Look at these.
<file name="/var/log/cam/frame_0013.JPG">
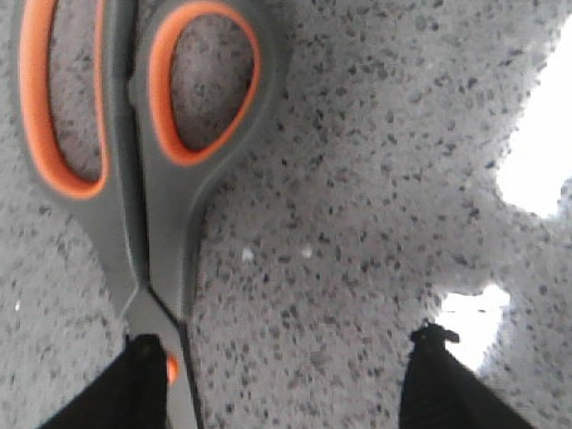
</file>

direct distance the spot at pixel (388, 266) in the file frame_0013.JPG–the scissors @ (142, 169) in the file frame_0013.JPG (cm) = 7.2
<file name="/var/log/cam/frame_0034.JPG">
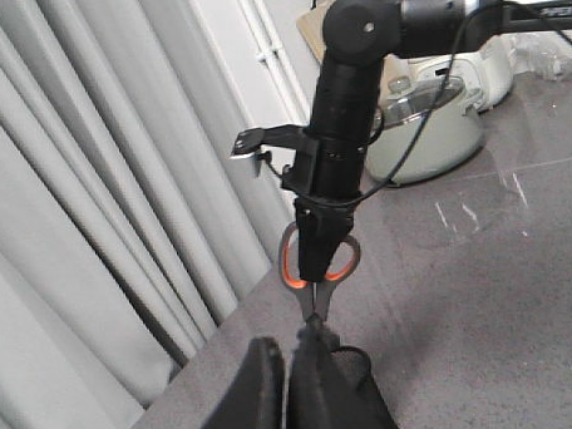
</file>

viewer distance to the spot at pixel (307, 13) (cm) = 139.1
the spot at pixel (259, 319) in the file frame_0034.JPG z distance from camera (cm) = 100.5
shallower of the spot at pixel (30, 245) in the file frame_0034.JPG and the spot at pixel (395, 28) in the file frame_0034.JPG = spot at pixel (395, 28) in the file frame_0034.JPG
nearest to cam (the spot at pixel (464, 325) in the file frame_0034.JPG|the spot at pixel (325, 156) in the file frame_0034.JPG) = spot at pixel (325, 156) in the file frame_0034.JPG
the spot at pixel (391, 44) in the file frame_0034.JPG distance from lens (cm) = 48.6
